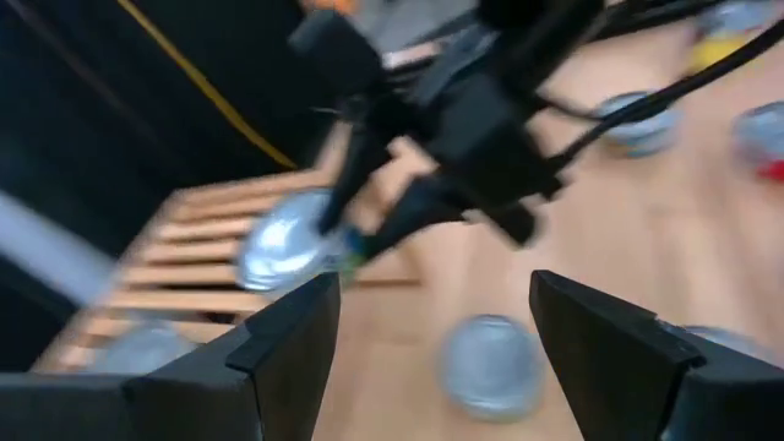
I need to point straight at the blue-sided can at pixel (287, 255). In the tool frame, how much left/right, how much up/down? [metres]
0.080 m left, 0.051 m down.
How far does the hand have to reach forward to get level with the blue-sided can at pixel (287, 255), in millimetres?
About 138 mm.
